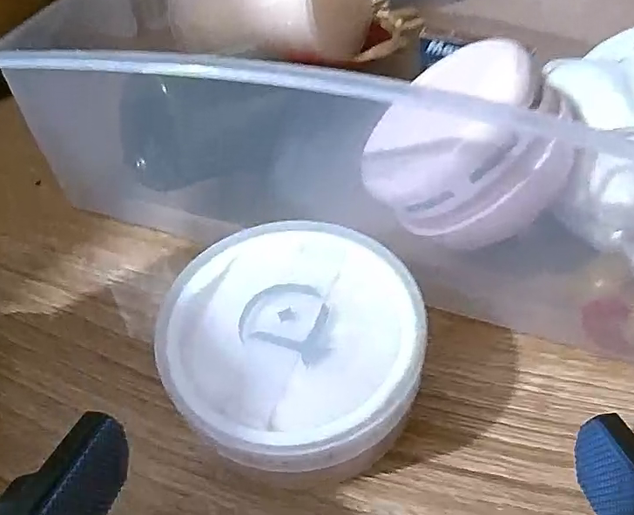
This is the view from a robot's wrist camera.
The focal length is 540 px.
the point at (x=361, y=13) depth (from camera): 20.4 cm
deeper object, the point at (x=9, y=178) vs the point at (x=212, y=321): the point at (x=9, y=178)
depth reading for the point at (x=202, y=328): 12.6 cm
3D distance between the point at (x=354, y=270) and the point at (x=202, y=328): 4.0 cm
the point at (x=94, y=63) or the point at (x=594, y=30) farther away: the point at (x=594, y=30)
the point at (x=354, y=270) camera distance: 13.1 cm
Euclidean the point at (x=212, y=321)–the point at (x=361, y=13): 14.5 cm
